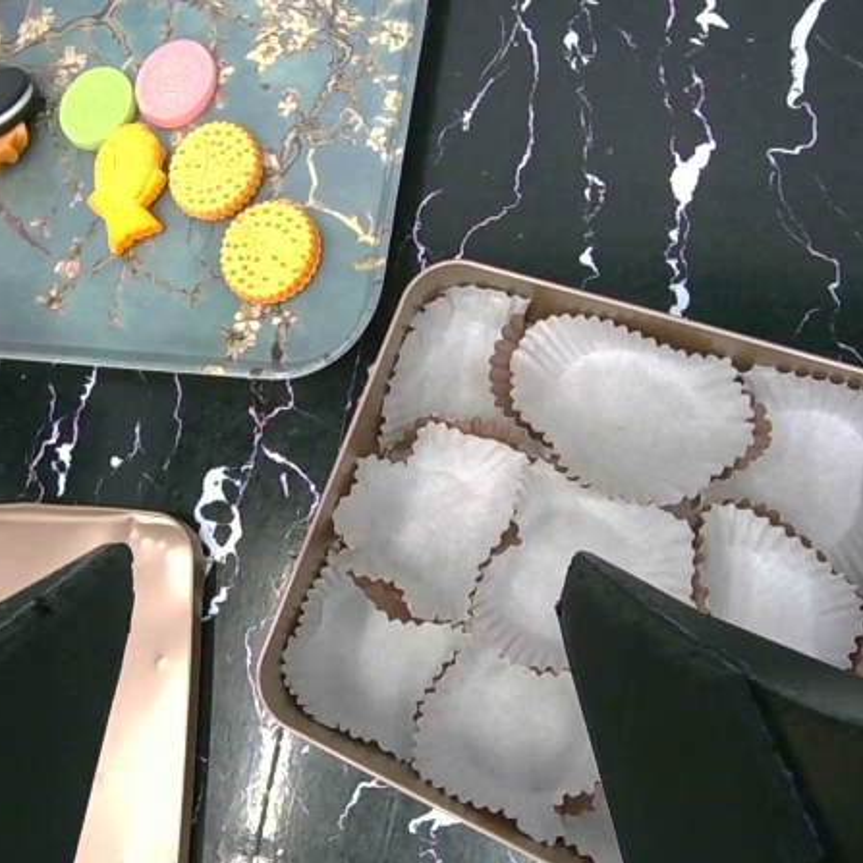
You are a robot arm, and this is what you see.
(1) If the fish at x=132, y=178 were moved halfway toward the round orange cookie at x=273, y=246, would it then be left of the round orange cookie at x=273, y=246 in the camera's view?
Solution: yes
(2) If the image is turned a quarter turn clockwise, does the fish at x=132, y=178 end up higher or lower than the round orange cookie at x=273, y=246?
Solution: higher
